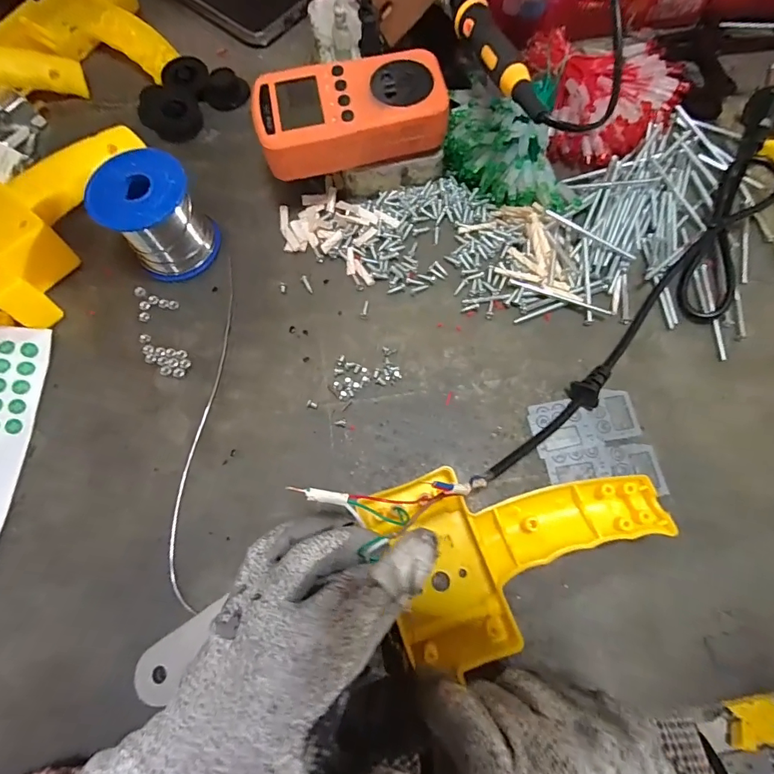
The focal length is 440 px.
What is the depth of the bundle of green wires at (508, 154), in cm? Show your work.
Opposite edges: (450, 116), (574, 202)
Actual size ≈ 11.2 cm
Size in pixels = √((574 − 450)² + (202 − 116)²) = 151 px
Depth = focal length × actual size / size in pixels = 440 × 11.2 / 151 = 32.6 cm
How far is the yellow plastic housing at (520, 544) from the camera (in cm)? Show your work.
Opposite edges: (398, 629), (673, 519)
Actual size ≈ 16.8 cm
Size in pixels = √((673 − 398)² + (629 − 519)²) = 296 px
Depth = focal length × actual size / size in pixels = 440 × 16.8 / 296 = 25.0 cm
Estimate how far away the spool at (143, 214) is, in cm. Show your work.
Opposite edges: (103, 163), (212, 263)
Actual size ≈ 10.3 cm
Size in pixels = √((212 − 103)² + (263 − 163)²) = 148 px
Depth = focal length × actual size / size in pixels = 440 × 10.3 / 148 = 30.6 cm
